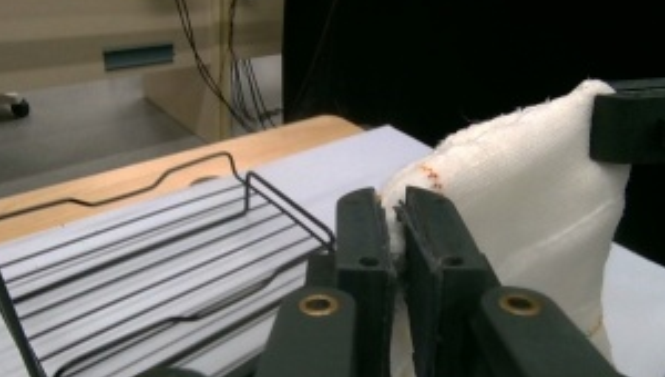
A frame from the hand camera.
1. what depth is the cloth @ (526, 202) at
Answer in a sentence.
Looking through the camera, the cloth @ (526, 202) is about 15 centimeters away.
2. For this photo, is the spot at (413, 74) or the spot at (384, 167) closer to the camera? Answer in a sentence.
Depth-wise, of the spot at (413, 74) and the spot at (384, 167), the nearer is the spot at (384, 167).
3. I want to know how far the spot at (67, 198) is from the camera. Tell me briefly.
The spot at (67, 198) is at a depth of 46 centimeters.
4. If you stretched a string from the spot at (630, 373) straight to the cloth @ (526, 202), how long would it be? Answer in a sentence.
The straight-line distance between the spot at (630, 373) and the cloth @ (526, 202) is 26 centimeters.
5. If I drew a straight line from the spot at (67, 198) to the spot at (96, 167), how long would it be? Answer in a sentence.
Going straight from the spot at (67, 198) to the spot at (96, 167) covers 126 centimeters.
